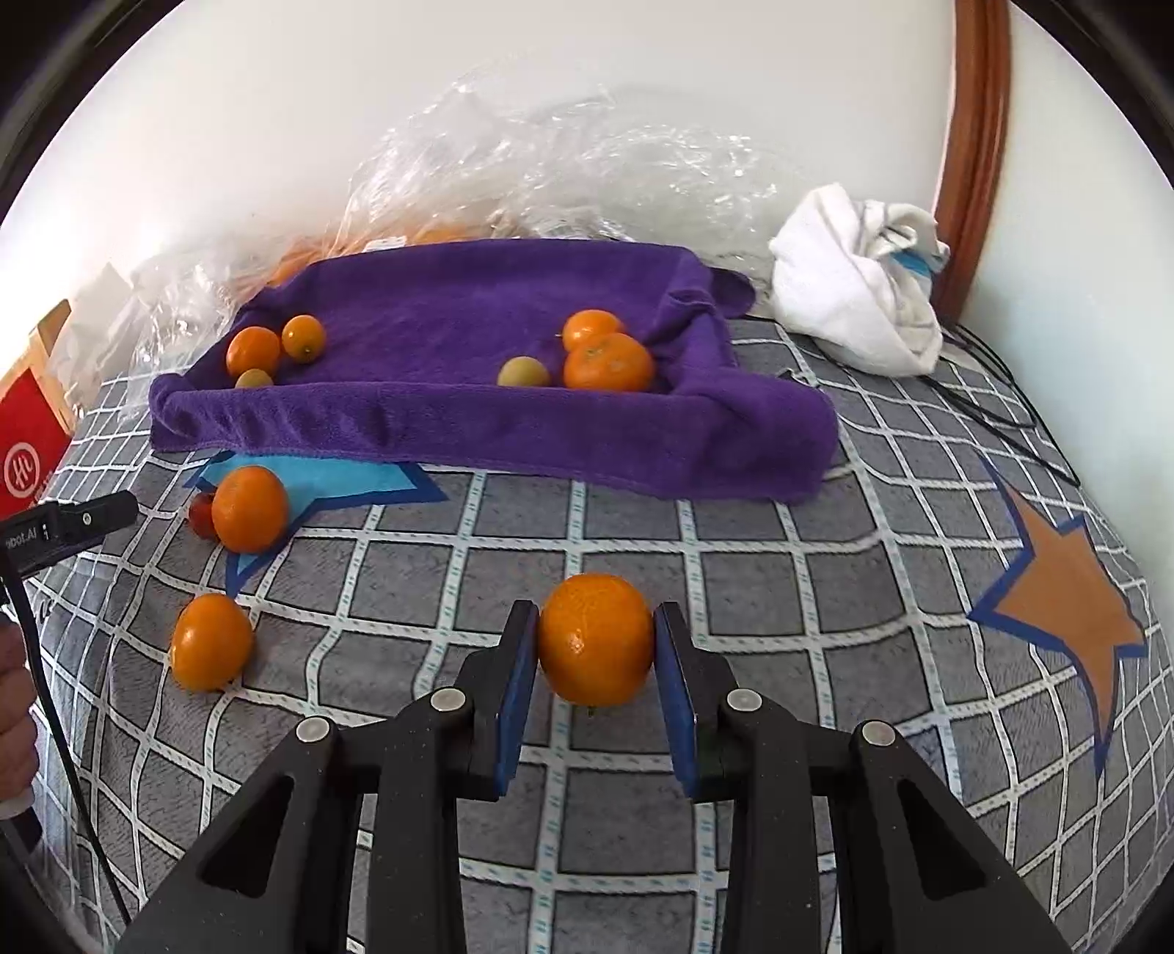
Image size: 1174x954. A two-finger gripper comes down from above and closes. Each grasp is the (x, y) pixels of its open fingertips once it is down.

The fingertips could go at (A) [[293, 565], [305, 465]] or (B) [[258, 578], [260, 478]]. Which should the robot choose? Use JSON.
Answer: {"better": "B", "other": "slips"}

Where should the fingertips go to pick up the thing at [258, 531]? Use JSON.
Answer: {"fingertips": [[213, 566], [305, 481]]}

